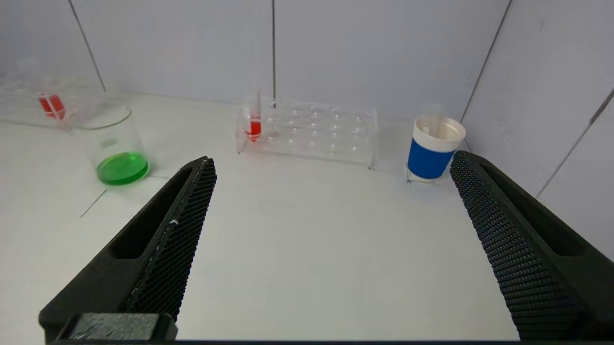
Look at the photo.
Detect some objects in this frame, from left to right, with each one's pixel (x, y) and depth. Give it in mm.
1. test tube with red liquid: [53, 107], 545 mm
2. clear beaker with green liquid: [112, 143], 416 mm
3. test tube with red liquid: [254, 132], 538 mm
4. blue and white cup: [436, 138], 449 mm

